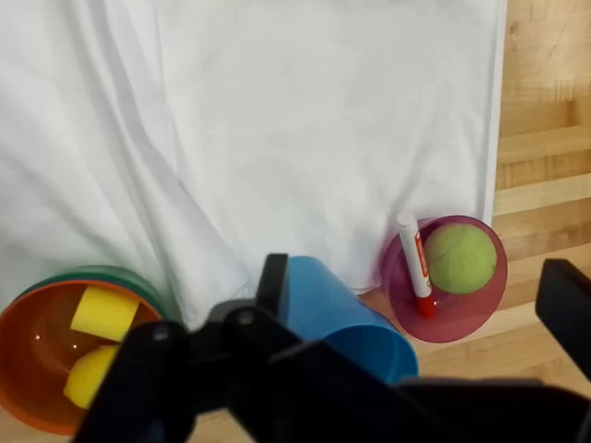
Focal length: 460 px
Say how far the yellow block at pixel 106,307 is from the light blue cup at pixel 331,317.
about 152 mm
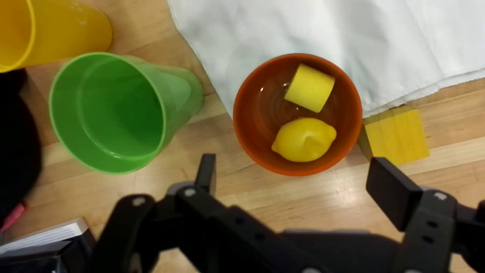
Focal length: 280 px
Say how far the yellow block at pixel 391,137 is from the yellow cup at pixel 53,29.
about 320 mm
